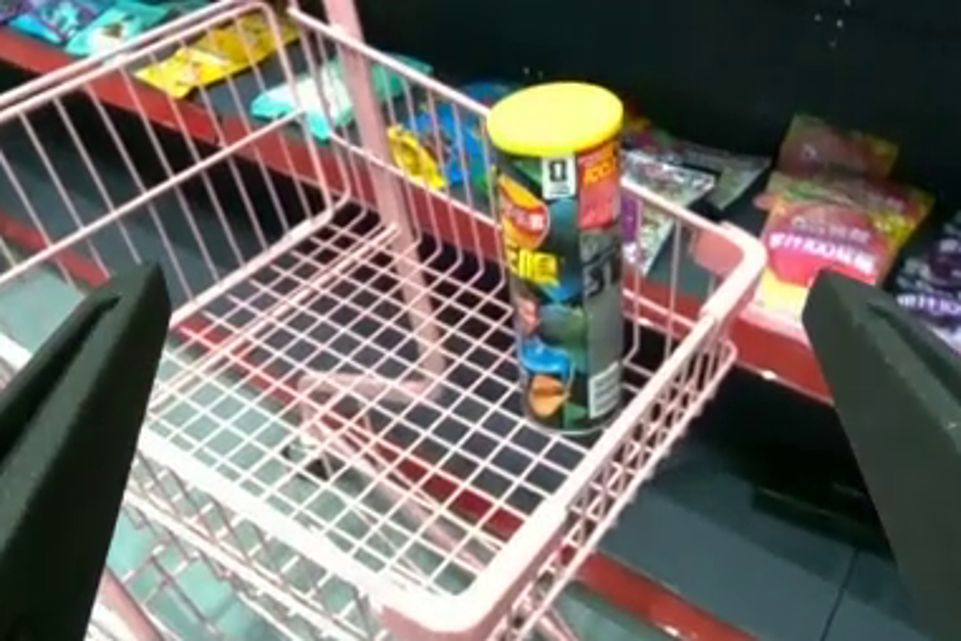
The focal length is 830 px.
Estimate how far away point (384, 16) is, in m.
1.139
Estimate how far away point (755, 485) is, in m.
1.007
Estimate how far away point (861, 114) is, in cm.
85.3
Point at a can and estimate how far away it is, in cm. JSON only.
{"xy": [558, 119], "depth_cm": 41.3}
